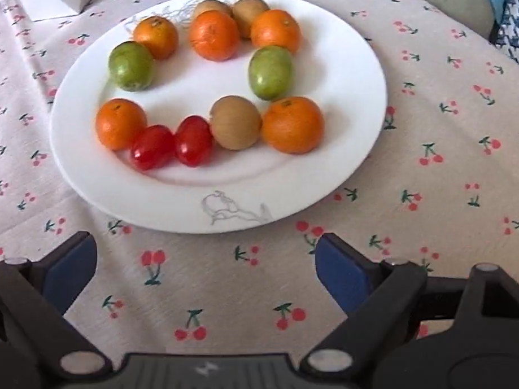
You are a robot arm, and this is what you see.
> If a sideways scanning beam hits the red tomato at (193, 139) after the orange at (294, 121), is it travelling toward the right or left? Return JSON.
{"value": "left"}
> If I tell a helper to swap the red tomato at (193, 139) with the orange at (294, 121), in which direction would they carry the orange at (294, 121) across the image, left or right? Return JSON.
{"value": "left"}
